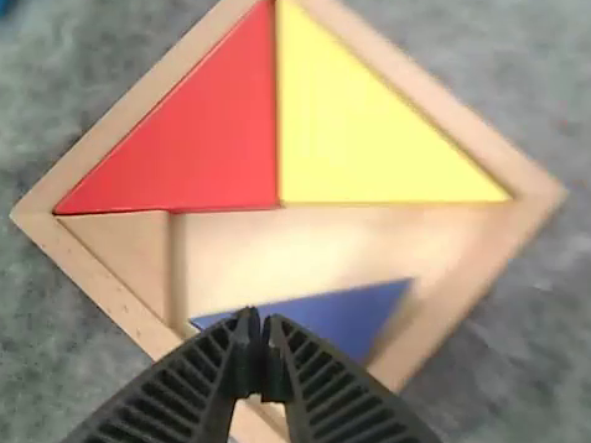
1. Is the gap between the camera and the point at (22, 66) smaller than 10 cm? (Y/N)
N
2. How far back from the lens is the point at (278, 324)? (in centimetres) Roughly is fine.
roughly 12 cm
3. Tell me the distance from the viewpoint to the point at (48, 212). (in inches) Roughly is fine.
roughly 7 in
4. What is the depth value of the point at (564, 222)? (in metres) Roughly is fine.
roughly 0.18 m
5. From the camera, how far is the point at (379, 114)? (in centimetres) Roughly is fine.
roughly 18 cm
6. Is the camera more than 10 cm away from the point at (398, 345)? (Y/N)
Y
